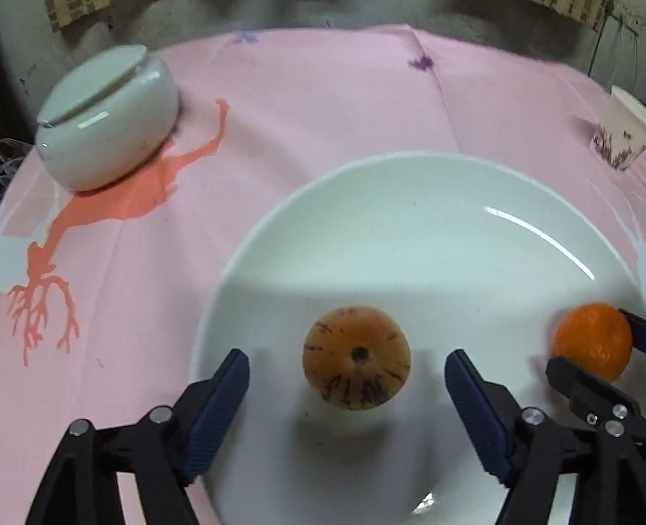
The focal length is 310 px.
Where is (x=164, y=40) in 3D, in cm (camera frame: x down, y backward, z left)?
(-63.3, -63.9, 46.8)

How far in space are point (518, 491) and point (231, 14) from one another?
0.955m

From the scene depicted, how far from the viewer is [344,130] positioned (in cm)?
21.7

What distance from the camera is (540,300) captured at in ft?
0.489

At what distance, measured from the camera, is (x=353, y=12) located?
24.61 inches

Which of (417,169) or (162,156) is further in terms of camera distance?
(162,156)

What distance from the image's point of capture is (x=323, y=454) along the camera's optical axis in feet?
0.381

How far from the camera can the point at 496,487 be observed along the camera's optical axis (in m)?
0.103

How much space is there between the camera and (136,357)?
13.9 centimetres

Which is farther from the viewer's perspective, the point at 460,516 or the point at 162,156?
the point at 162,156

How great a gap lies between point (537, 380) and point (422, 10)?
890 millimetres

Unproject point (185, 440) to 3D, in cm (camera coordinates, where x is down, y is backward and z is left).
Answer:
(4.6, -6.6, 3.7)

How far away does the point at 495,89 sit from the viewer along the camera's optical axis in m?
0.262

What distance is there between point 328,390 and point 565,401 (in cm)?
13.3

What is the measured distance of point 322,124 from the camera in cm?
22.1

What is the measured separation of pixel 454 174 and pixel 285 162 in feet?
0.360

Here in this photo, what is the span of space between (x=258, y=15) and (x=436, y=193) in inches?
31.53

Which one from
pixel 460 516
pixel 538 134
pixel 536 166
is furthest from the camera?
pixel 538 134

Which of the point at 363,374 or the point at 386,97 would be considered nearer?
the point at 363,374

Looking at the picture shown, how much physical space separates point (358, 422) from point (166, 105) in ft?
0.842

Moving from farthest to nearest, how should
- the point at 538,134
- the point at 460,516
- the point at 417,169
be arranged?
the point at 538,134 → the point at 417,169 → the point at 460,516

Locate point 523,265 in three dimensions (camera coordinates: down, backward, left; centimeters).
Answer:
(0.1, -15.9, -11.9)

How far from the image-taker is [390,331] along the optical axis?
0.363 ft
